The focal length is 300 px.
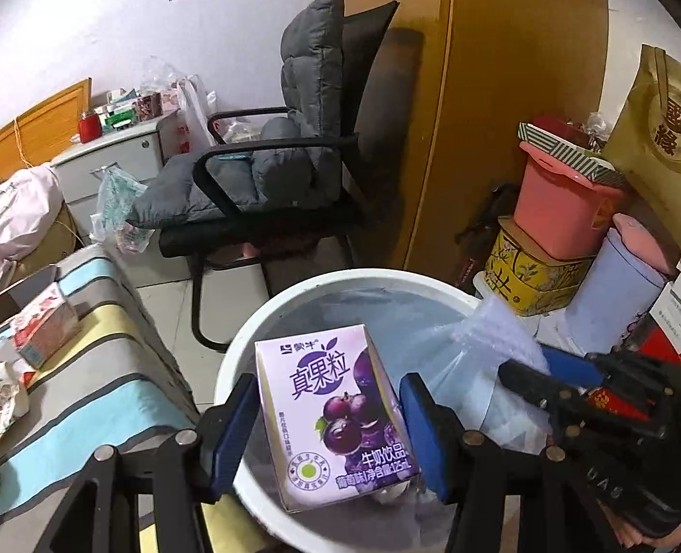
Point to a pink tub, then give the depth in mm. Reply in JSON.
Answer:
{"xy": [564, 210], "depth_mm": 456}

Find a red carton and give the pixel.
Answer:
[43, 321]

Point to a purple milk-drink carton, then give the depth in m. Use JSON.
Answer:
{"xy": [332, 418], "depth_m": 0.095}

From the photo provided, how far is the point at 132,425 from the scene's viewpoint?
5.47 inches

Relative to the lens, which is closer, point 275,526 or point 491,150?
point 275,526

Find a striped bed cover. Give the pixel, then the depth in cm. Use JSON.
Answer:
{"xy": [90, 395], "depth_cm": 14.6}

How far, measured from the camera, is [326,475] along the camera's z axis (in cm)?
8.0

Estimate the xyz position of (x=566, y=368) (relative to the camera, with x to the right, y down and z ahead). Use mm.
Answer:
(134, 50, 131)

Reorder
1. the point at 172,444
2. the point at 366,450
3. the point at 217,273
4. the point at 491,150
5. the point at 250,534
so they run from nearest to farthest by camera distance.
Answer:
the point at 172,444 < the point at 366,450 < the point at 250,534 < the point at 491,150 < the point at 217,273

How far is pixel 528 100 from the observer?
1.489 ft

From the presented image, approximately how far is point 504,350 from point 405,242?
542mm

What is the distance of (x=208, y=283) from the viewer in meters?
0.957

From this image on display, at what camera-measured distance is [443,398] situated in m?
0.265

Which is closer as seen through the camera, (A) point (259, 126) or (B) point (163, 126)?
(B) point (163, 126)

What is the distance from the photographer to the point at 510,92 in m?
0.442

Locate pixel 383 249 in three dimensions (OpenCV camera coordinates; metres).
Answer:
(0.112, -0.070, 0.776)

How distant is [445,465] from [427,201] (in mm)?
588

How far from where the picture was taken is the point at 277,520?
0.110 m

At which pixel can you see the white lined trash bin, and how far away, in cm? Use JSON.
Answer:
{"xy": [246, 350], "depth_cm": 19.5}

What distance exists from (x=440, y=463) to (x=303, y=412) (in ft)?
0.167

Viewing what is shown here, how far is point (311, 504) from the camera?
73mm

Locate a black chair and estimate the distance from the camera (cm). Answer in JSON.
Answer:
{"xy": [283, 196], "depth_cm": 53.0}

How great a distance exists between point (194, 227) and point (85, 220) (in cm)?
55.6
